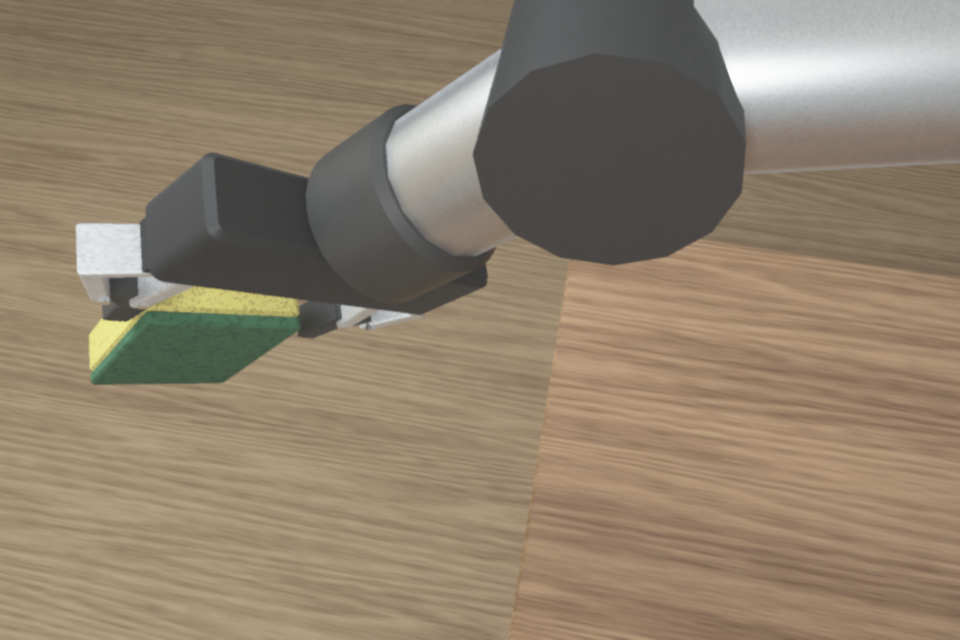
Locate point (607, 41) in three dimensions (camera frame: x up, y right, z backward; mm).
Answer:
(64, 29, -179)

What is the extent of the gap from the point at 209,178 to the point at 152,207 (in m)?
0.036

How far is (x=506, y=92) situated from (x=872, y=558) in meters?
0.396

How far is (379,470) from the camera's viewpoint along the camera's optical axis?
4.409 ft

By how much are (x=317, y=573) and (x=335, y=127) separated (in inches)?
43.30

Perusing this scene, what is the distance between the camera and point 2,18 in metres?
2.155

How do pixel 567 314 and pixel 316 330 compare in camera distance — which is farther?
pixel 567 314

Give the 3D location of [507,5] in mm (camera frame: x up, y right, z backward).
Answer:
(906, 79, -2260)

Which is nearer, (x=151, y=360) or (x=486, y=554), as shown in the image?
(x=151, y=360)

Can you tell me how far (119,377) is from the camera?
1.288 ft

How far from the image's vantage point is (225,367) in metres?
0.406

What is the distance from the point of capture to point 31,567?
4.024ft

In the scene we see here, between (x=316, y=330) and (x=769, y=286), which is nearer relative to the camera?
(x=316, y=330)

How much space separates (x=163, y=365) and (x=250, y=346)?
47mm

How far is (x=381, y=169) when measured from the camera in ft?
0.815

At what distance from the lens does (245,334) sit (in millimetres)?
355

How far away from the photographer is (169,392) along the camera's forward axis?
142.9 centimetres

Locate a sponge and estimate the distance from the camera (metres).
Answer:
(191, 338), 0.348 metres
